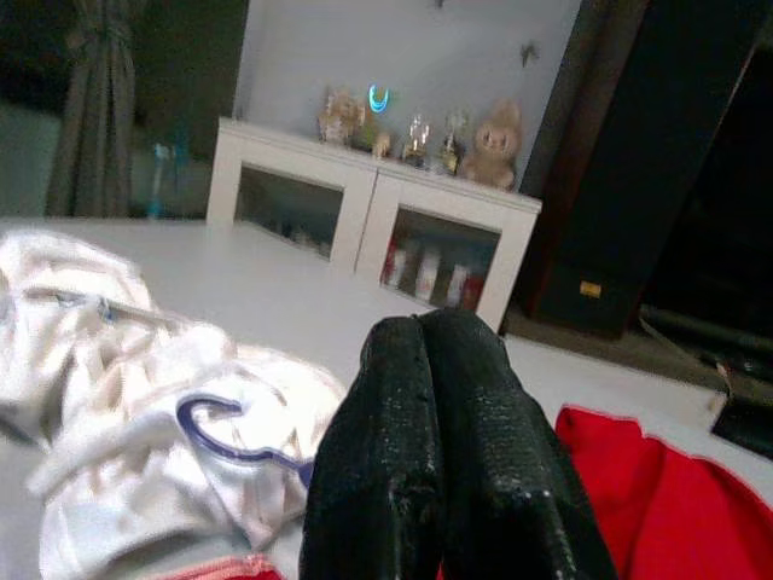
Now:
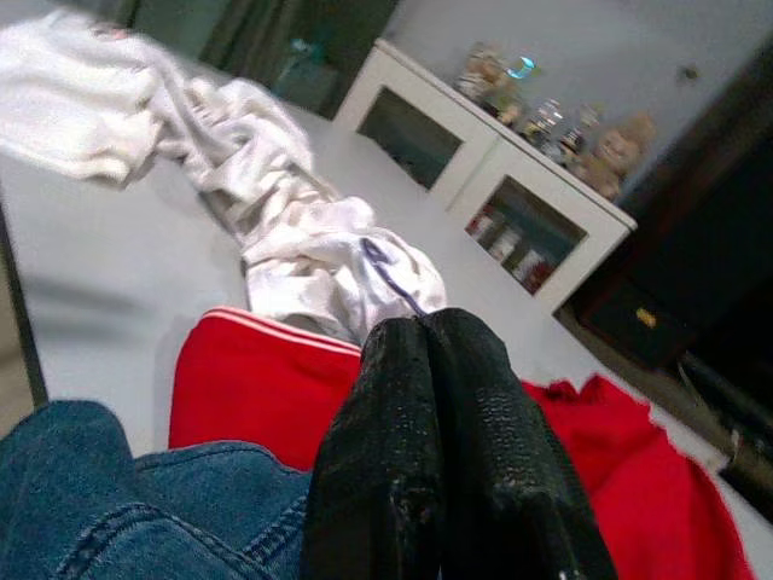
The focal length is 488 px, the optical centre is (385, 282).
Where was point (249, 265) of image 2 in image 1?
[42, 497]
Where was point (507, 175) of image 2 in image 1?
[402, 205]
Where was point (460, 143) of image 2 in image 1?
[343, 192]
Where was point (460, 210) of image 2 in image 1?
[369, 260]
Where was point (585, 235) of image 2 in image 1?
[500, 232]
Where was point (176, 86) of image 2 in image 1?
out of view
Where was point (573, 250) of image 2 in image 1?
[495, 251]
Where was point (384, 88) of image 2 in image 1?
[243, 167]
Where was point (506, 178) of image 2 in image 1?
[401, 208]
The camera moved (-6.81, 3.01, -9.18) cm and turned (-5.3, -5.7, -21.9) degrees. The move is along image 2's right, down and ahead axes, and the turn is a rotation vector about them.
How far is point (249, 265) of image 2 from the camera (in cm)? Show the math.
Same point in image 1: (42, 497)
Lens distortion: small
With the camera's turn undone = (42, 497) rotated by (5.3, 5.7, 21.9) degrees = (75, 314)
Disparity in x = 75 - 249 = -174 px
Pixels from centre = 75 - 385 = -310 px
Depth = (focal length * move right - pixels from centre * move ahead) / disparity = (488 * (-6.81) - (-310) * (-9.18)) / (-174) = (-3323.28 - 2845.8) / (-174) = -6169.08 / (-174) = 35.5 cm
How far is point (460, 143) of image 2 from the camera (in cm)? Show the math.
Same point in image 1: (343, 192)
Lens distortion: small
With the camera's turn undone = (343, 192) rotated by (5.3, 5.7, 21.9) degrees = (436, 145)
Disparity in x = 436 - 460 = -24 px
Pixels from centre = 436 - 385 = 51 px
Depth = (focal length * move right - pixels from centre * move ahead) / disparity = (488 * (-6.81) - 51 * (-9.18)) / (-24) = (-3323.28 - (-468.18)) / (-24) = -2855.1 / (-24) = 119.0 cm
